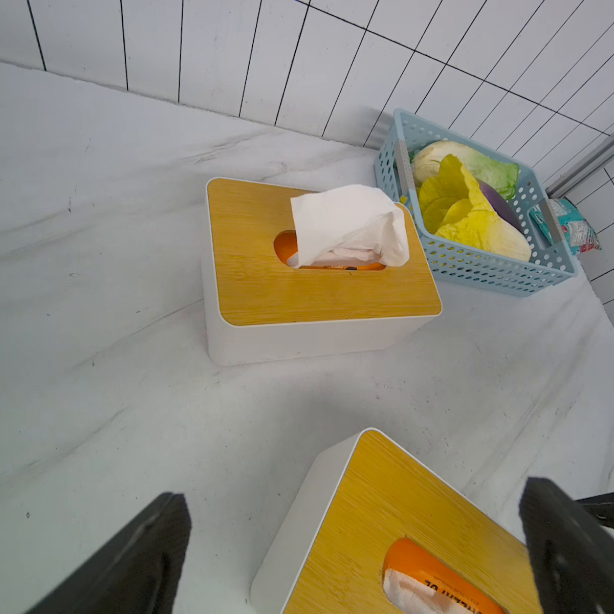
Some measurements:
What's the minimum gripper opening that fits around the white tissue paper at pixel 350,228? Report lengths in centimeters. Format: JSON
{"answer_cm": 7}
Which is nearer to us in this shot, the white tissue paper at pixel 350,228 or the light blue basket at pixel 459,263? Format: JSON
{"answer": "white tissue paper"}
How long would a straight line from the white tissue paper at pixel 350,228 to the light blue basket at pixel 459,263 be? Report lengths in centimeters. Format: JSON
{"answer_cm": 24}
